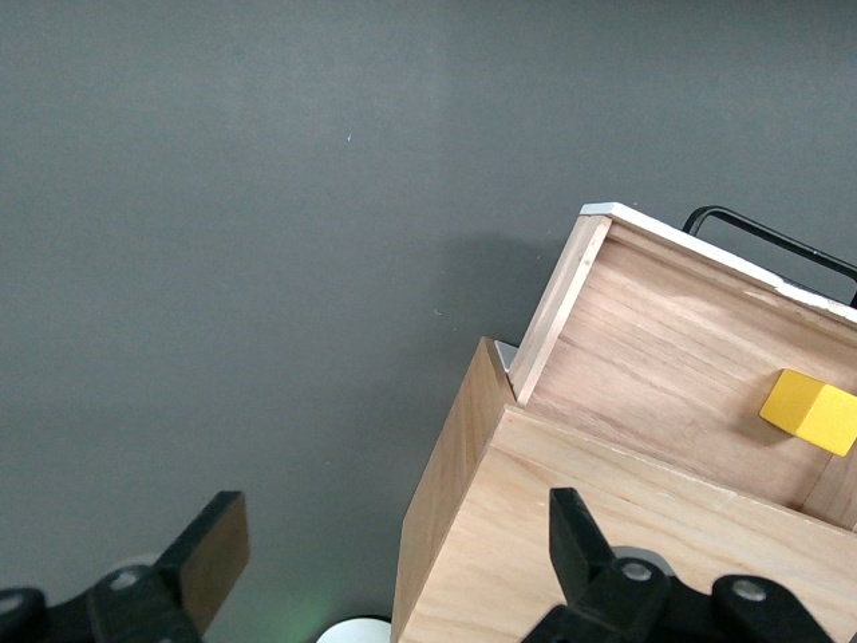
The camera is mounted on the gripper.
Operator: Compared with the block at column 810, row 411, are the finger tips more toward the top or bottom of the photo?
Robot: The finger tips are nearer the bottom of the photo than the block at column 810, row 411.
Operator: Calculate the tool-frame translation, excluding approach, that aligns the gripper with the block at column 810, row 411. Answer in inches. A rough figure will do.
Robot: The sideways and vertical offset from the gripper's axis to the block at column 810, row 411 is 12 in to the right and 1 in down.
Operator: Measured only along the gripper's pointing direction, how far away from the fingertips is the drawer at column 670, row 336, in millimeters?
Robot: About 268 mm along the axis.
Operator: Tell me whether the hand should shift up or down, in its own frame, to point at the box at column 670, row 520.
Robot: In the gripper's frame, pointing straight at the box at column 670, row 520 requires the gripper to move down.
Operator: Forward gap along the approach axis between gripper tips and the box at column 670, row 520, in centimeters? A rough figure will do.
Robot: Something like 22 cm.
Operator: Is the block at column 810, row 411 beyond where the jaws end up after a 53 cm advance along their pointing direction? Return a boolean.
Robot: false
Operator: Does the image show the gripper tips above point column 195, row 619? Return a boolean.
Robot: True.
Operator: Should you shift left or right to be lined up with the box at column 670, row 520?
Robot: Right, I think.
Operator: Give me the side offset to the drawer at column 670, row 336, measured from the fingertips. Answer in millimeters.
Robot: 207 mm to the right, roughly.
